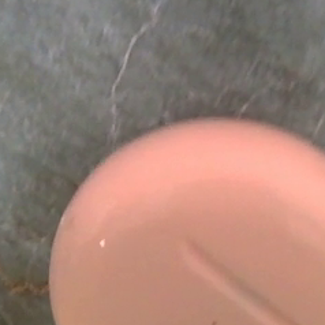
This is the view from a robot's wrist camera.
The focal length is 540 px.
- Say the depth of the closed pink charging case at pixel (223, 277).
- about 6.8 centimetres
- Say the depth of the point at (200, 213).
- about 6.8 centimetres
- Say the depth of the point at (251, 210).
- about 6.7 centimetres
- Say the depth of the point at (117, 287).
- about 7.1 centimetres
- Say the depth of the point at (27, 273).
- about 9.3 centimetres
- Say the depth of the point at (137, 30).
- about 8.2 centimetres
